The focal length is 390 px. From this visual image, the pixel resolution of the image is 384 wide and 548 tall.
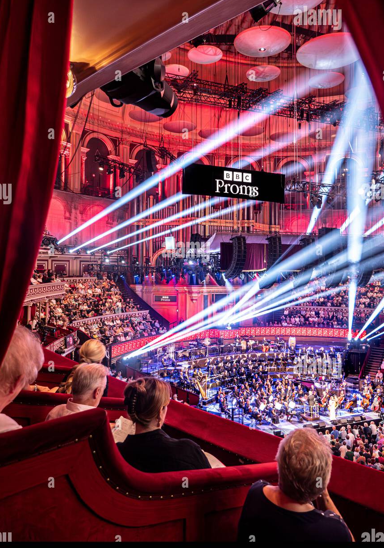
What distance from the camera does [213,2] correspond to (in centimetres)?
358

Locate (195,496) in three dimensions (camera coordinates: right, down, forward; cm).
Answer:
(2, 127, 222)

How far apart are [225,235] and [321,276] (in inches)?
223

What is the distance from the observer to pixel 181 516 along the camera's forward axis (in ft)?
7.15

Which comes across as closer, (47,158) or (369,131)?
(47,158)

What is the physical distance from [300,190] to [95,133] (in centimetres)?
1307

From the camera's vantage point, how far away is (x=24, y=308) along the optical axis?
12.7 m

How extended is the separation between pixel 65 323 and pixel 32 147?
46.5ft

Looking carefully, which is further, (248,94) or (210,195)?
(248,94)

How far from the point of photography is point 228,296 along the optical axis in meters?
25.9

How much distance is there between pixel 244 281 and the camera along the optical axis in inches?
1019

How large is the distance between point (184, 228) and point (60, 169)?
8773mm

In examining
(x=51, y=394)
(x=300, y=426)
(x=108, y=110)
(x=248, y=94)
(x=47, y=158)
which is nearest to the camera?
(x=47, y=158)

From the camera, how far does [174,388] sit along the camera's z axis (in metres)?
13.3

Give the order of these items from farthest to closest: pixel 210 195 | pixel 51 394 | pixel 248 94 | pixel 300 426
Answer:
pixel 248 94, pixel 300 426, pixel 210 195, pixel 51 394

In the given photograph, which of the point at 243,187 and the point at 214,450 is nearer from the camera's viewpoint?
the point at 214,450

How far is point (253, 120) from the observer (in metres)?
26.6

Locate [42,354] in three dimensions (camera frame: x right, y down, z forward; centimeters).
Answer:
(-88, 47, 225)

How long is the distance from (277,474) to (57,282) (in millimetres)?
14070

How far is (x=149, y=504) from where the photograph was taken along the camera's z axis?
2.07 metres

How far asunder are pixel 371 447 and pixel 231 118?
2308cm

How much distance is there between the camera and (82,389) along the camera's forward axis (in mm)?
2726

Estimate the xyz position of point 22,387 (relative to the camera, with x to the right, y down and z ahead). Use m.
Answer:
(-0.93, 0.62, 2.09)
